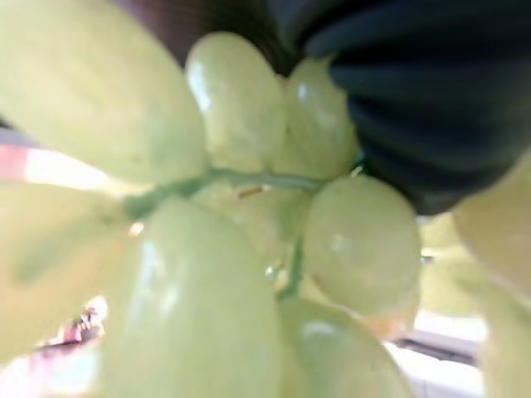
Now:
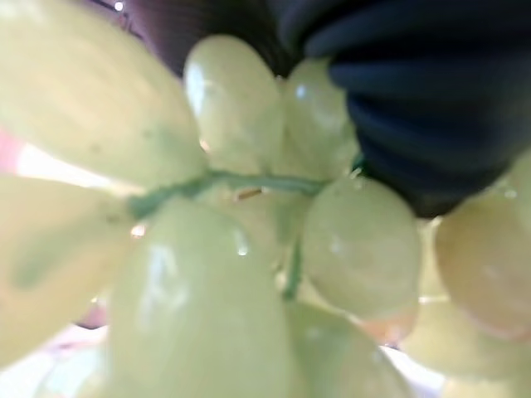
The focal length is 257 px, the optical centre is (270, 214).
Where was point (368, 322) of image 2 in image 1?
moved
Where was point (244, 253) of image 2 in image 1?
moved
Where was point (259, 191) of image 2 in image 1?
moved
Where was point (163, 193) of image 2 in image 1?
moved
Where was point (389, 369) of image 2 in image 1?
on the gripper
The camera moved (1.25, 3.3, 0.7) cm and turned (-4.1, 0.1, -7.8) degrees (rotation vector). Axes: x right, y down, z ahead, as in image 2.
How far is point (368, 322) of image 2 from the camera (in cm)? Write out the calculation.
In image 1: it moved, so can't triangulate
Depth by eye ≈ 6.7 cm
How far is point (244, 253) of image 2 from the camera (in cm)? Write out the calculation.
In image 1: it moved, so can't triangulate
Depth by eye ≈ 5.6 cm
